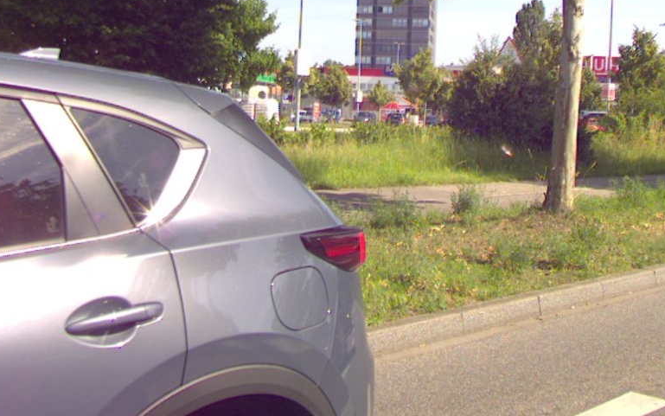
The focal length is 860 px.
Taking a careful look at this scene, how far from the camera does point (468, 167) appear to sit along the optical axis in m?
21.3

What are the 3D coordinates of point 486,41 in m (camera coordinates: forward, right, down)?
(24.76, 4.43, -4.64)

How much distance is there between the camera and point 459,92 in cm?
2440

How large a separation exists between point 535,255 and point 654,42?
3791 cm

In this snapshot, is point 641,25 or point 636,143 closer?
point 636,143

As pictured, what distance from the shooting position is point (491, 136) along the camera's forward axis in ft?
78.6

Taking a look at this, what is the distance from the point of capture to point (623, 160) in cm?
2611

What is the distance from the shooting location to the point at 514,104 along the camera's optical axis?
23707 mm

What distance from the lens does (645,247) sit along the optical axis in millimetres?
9256

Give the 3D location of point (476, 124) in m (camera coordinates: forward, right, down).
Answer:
(23.82, 3.93, -2.21)

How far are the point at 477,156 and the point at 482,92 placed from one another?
2.58m

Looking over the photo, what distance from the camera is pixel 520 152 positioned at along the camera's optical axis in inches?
900

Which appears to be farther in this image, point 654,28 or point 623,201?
point 654,28

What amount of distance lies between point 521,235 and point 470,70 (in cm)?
1466

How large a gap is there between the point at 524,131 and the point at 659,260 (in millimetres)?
15181

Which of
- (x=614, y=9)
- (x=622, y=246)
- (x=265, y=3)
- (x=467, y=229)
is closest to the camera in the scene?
(x=622, y=246)

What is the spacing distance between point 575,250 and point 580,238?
0.16 m

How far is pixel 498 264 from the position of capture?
837 cm

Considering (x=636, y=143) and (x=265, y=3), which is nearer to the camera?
(x=636, y=143)

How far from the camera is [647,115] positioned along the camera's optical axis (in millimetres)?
29009

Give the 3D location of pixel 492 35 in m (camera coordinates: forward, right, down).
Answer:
(24.53, 4.55, -4.76)

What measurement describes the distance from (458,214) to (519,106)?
40.5ft

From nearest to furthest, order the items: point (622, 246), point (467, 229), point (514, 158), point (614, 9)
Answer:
point (622, 246) < point (467, 229) < point (514, 158) < point (614, 9)
